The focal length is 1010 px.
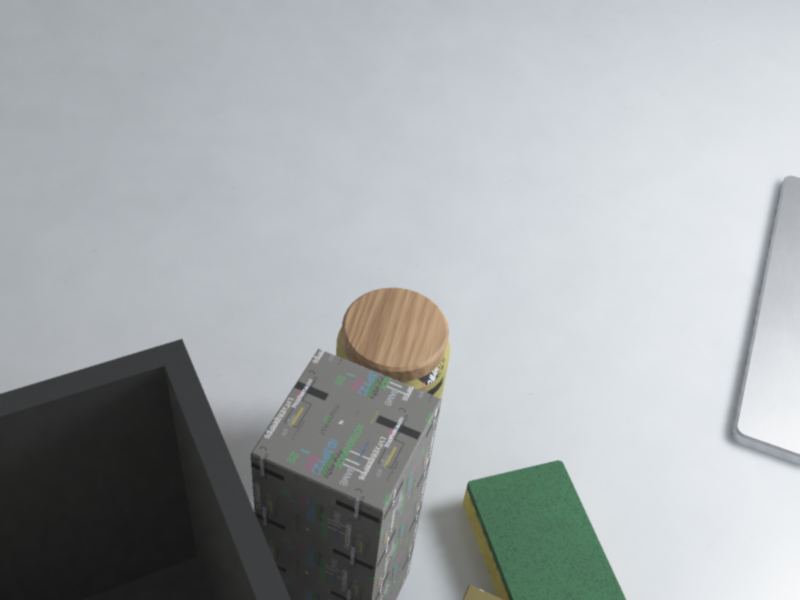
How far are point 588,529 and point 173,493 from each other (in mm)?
279

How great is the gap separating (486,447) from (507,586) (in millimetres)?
126

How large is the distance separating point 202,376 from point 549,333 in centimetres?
28.3

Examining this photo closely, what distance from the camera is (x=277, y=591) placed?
0.44 metres

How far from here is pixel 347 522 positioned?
50.6 cm

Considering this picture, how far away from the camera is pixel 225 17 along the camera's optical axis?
3.543 feet

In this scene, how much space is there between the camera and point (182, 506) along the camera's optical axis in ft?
2.05

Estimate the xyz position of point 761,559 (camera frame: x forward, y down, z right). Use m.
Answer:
(0.715, 0.184, 0.256)

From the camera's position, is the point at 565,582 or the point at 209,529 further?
the point at 565,582

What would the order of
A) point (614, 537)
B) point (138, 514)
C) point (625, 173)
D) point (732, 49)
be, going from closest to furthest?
1. point (138, 514)
2. point (614, 537)
3. point (625, 173)
4. point (732, 49)

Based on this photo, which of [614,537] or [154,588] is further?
[614,537]

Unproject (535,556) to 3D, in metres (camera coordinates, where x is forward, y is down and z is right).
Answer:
(0.671, 0.170, 0.090)

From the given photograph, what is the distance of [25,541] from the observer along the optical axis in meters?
0.58

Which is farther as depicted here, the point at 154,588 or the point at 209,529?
the point at 154,588

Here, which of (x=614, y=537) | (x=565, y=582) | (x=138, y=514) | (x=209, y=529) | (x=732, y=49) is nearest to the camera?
(x=209, y=529)

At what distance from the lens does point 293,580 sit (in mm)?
587

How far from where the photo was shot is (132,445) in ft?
1.82

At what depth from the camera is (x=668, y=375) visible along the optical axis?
81.4cm

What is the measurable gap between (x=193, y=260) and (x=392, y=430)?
39.5cm

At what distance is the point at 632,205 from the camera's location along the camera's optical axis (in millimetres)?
940

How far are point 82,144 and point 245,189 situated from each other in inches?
6.38

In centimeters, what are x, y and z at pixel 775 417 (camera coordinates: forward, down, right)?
(78.1, 9.1, 29.0)

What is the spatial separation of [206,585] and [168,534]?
5.1 centimetres
